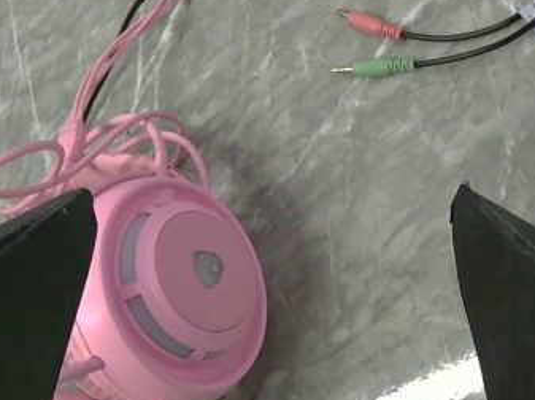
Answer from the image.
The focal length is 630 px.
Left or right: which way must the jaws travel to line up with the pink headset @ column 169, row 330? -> Left for the pink headset @ column 169, row 330.
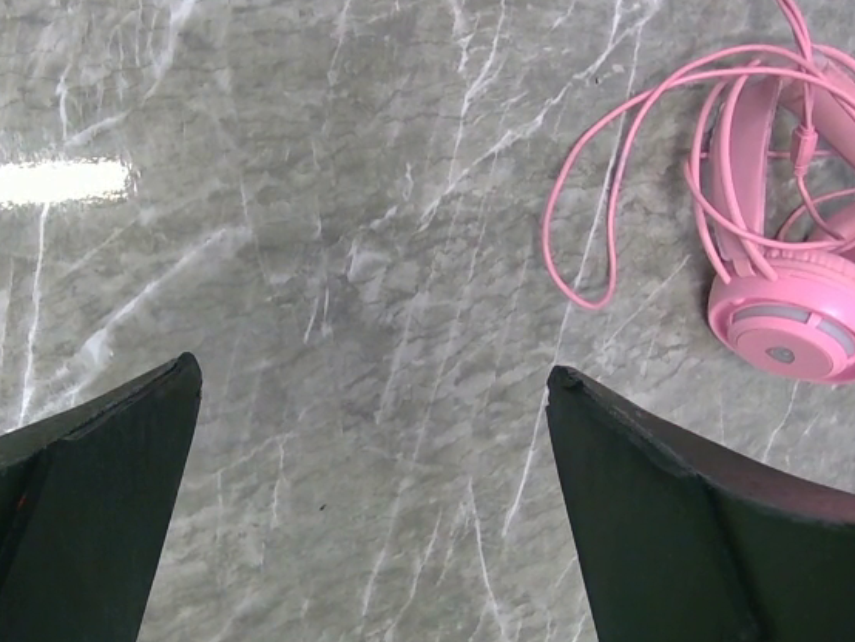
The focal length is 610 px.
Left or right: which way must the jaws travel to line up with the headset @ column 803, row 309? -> Right for the headset @ column 803, row 309.
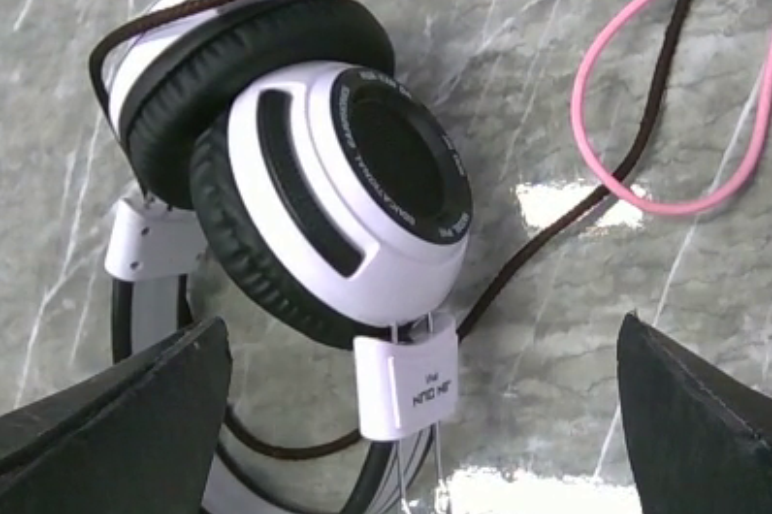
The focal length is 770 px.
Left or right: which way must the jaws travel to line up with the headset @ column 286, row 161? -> Left for the headset @ column 286, row 161.
